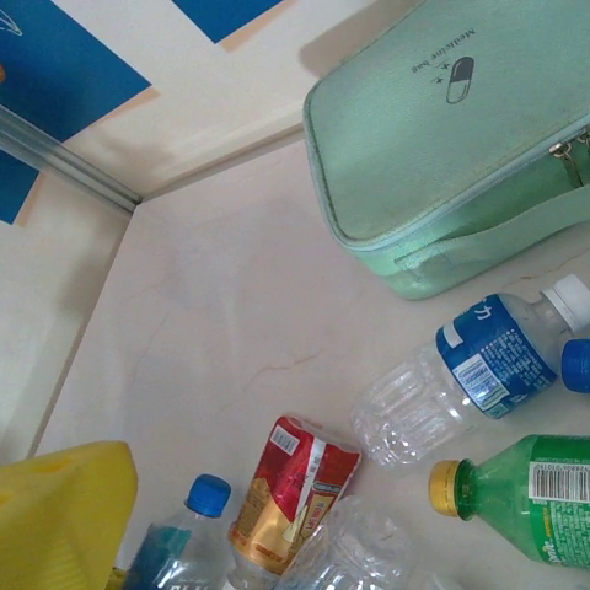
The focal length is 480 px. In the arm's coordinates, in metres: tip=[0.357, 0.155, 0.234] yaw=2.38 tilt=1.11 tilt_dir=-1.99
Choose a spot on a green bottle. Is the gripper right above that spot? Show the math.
Green bottle: at (553, 497)
Spot straight below the gripper: (575, 531)
Error right in the picture ≈ -0.005 m
Error up in the picture ≈ 0.014 m
Picture right, in the arm's axes = (cos(yaw), sin(yaw)) = (cos(2.38), sin(2.38)) = (-0.724, 0.690)
Picture up, in the arm's axes = (-sin(yaw), cos(yaw)) = (-0.690, -0.724)
Move = error right · picture right + error up · picture up = -0.005 · (-0.724, 0.690) + 0.014 · (-0.690, -0.724) = (-0.006, -0.014) m
New position = tip + move = (0.357, 0.155) + (-0.006, -0.014) = (0.351, 0.141) m
Distance to move = √((-0.006)² + (-0.014)²) = 0.015 m
Lined up (within 0.02 m)? 0.015 < 0.02, so yes
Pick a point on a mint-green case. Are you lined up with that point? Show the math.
Mint-green case: at (504, 134)
Spot straight below the gripper: (575, 531)
Error right in the picture ≈ 0.011 m (measured parallel to the ground, though from here the point appears left of the landing spot)
Error up in the picture ≈ 0.212 m
Picture right, in the arm's axes = (cos(yaw), sin(yaw)) = (cos(2.38), sin(2.38)) = (-0.724, 0.690)
Picture up, in the arm's axes = (-sin(yaw), cos(yaw)) = (-0.690, -0.724)
Move = error right · picture right + error up · picture up = 0.011 · (-0.724, 0.690) + 0.212 · (-0.690, -0.724) = (-0.154, -0.146) m
New position = tip + move = (0.357, 0.155) + (-0.154, -0.146) = (0.203, 0.009) m
Distance to move = √((-0.154)² + (-0.146)²) = 0.212 m
Lined up (within 0.02 m)? 0.212 ≥ 0.02, so no
